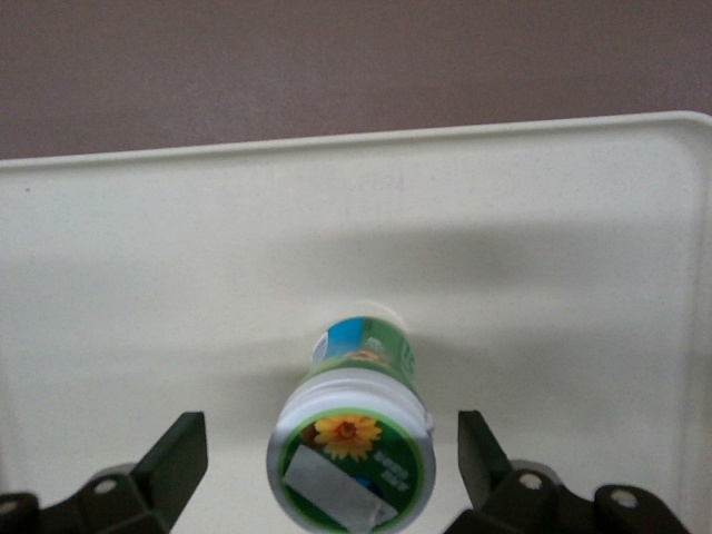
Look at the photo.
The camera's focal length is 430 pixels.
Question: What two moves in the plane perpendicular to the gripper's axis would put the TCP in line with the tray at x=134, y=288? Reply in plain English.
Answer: Shift 10.6cm to the left and 3.4cm up.

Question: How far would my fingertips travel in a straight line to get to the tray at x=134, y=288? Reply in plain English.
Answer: Close to 12.9cm.

